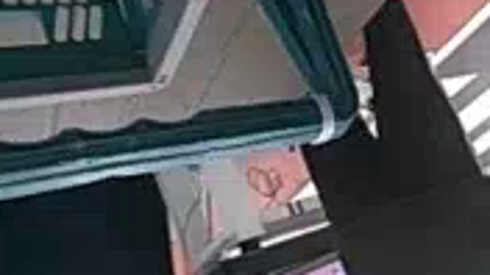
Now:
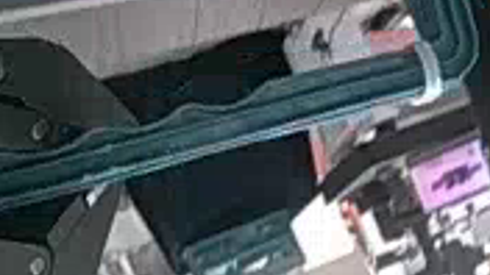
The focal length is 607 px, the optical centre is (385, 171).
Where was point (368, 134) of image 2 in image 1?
[232, 252]
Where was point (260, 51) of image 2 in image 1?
hidden
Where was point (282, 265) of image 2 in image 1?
out of view
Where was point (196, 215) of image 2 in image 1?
out of view
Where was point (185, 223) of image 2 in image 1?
out of view
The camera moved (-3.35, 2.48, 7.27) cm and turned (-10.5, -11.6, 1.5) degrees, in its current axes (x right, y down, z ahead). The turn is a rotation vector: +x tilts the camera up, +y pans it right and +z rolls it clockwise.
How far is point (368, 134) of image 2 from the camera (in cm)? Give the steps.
Match in image 1: (232, 252)
Lens distortion: small
Without the rotation = (232, 252) rotated by (10.5, 11.6, -1.5) degrees = (360, 141)
Shift in x = 360 - 368 = -8 px, too small to triangulate
Estimated depth: about 222.1 cm
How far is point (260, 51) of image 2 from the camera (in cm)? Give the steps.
Match in image 1: hidden, so can't triangulate
Estimated depth: about 254.2 cm
